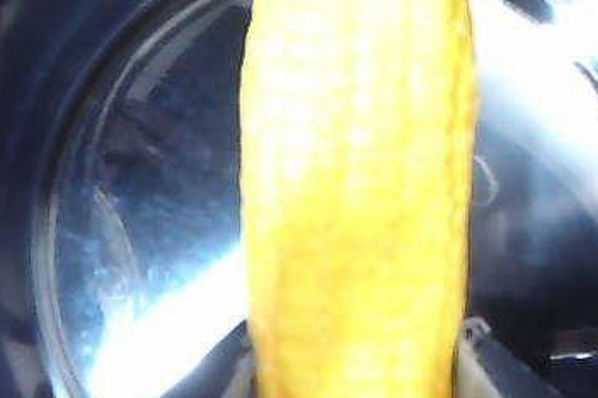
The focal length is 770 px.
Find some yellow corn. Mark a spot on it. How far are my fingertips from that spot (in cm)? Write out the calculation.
Where the fingertips would meet: at (363, 337), depth ≈ 13.4 cm
Yellow corn: at (356, 73), depth ≈ 10.9 cm
Forward = object depth - fingertip depth = 10.9 - 13.4 = -2.5 cm
Right of the fingertips ≈ -0.1 cm
Down from the fingertips ≈ -4.2 cm
Straight-line distance = √(forward² + right² + down²) = √((-2.5)² + (-0.1)² + (-4.2)²) = 4.9 cm
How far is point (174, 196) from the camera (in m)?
0.18
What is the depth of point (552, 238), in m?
0.17
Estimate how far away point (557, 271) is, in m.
0.17
